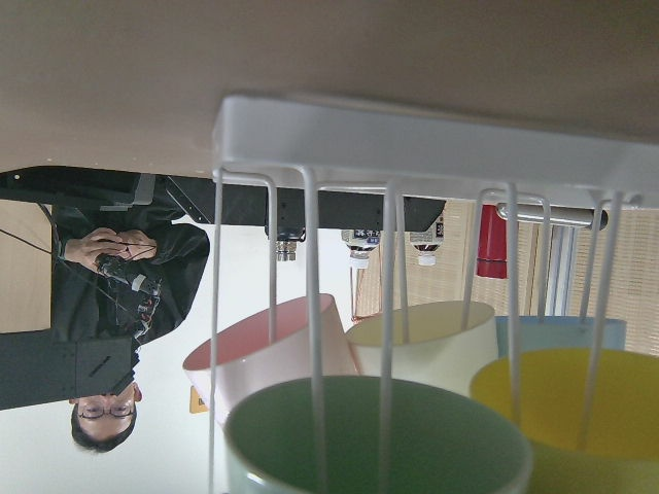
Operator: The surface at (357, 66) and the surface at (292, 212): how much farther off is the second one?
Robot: 45.9 cm
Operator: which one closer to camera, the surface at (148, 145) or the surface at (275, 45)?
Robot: the surface at (275, 45)
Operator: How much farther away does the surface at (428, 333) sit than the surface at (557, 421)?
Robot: 6.9 cm
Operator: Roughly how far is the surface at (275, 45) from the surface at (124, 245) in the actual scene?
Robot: 134.9 cm
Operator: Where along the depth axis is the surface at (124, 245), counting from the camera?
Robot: 130.5 cm
